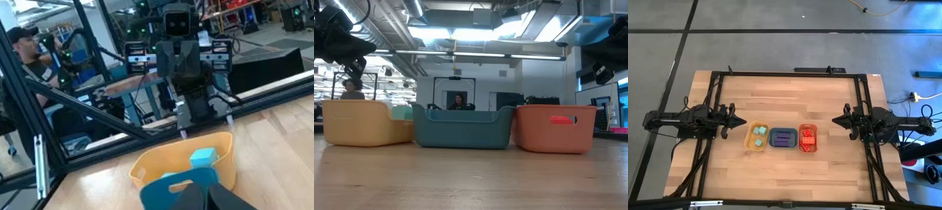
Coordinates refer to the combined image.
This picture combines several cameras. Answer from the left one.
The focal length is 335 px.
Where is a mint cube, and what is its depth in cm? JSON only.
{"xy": [203, 157], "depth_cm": 45.4}
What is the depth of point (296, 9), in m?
5.437
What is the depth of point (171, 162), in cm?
53.9
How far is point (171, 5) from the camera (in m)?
0.577
